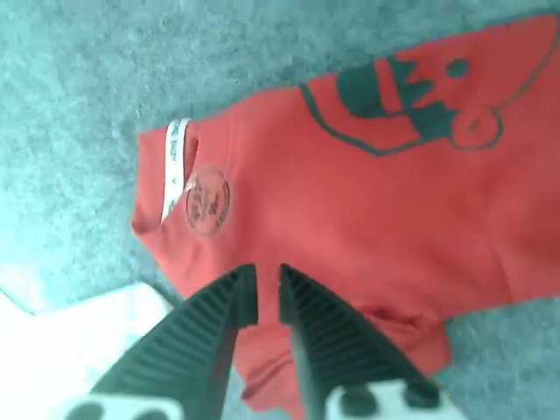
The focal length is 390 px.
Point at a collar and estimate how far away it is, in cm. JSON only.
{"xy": [176, 167], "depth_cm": 19.9}
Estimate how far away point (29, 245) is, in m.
0.24
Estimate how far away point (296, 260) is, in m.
0.22
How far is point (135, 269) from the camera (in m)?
0.24
